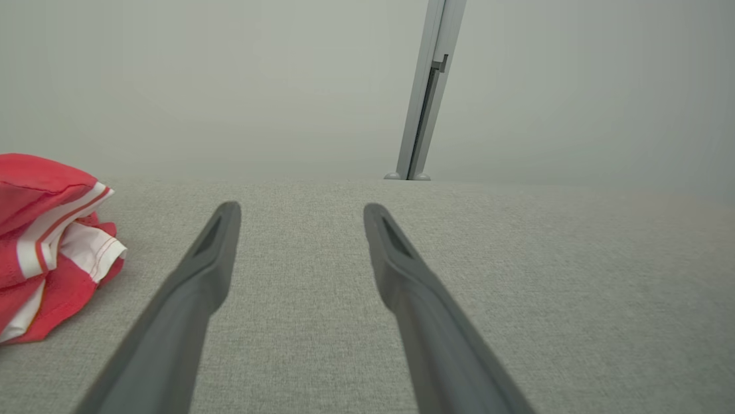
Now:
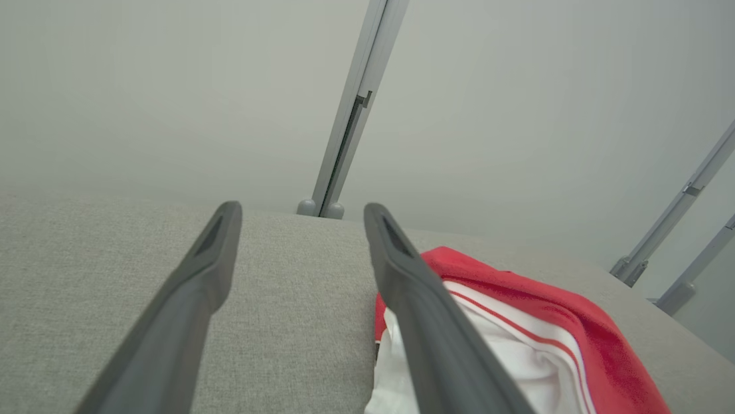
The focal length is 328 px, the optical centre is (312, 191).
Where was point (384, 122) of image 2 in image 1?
[463, 83]
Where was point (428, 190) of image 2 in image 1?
[520, 149]
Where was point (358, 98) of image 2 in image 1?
[434, 63]
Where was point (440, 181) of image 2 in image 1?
[533, 138]
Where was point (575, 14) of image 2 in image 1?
out of view
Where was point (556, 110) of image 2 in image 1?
[663, 42]
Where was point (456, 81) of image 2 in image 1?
[539, 28]
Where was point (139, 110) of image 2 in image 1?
[236, 107]
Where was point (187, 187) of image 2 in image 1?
[281, 171]
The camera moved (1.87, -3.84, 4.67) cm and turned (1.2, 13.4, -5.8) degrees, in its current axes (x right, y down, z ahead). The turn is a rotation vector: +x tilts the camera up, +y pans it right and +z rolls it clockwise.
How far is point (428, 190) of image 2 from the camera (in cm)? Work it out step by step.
Same point in image 1: (520, 149)
Lens distortion: small
Without the rotation = (520, 149) rotated by (-1.2, -13.4, 5.8) degrees = (427, 175)
Parallax in y = 175 - 190 = -15 px
Pixels from centre = 175 - 191 = -16 px
Depth = (focal length * move down - pixels from centre * move ahead) / parallax = (328 * (-3.84) - (-16) * 4.67) / (-15) = (-1259.52 - (-74.72)) / (-15) = -1184.8 / (-15) = 79.0 cm
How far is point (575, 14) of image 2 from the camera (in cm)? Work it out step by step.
Same point in image 1: out of view, so can't triangulate
Depth by eye ≈ 64.0 cm
